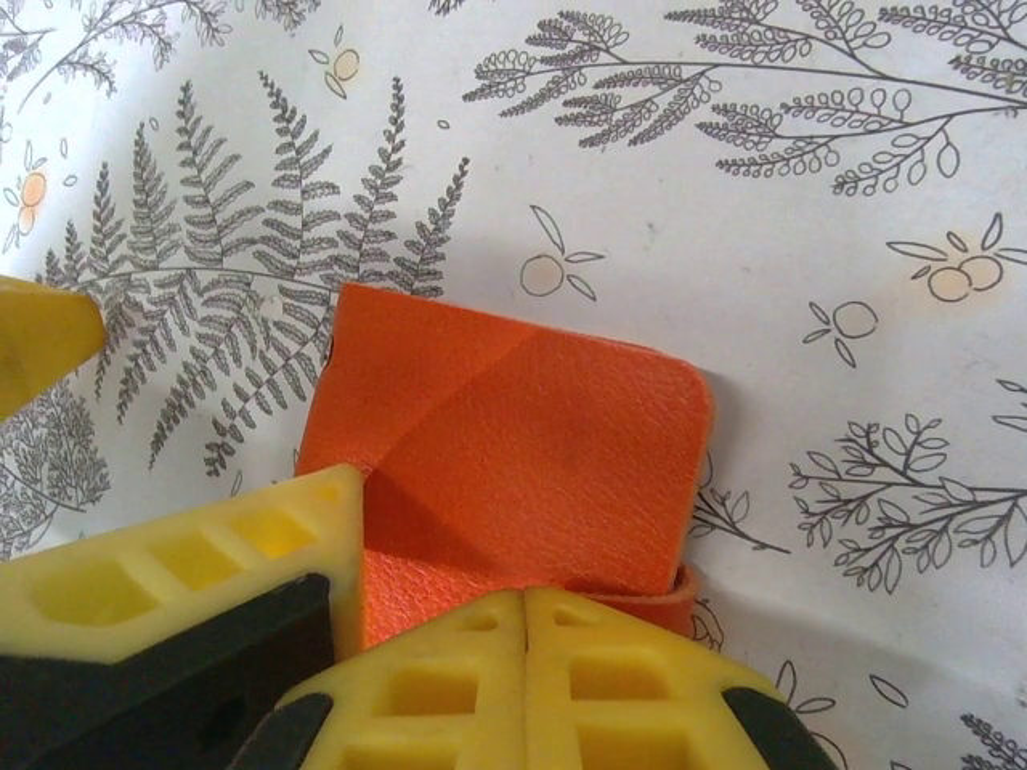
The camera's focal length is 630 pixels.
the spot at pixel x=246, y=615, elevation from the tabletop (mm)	52
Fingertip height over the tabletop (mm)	16
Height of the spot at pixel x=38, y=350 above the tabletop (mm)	21
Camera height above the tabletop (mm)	104
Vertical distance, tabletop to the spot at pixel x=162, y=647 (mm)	61
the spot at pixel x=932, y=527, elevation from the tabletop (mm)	0
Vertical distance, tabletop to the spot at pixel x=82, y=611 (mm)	61
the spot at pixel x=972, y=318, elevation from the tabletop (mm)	0
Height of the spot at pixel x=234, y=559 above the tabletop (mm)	47
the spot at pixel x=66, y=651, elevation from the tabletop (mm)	68
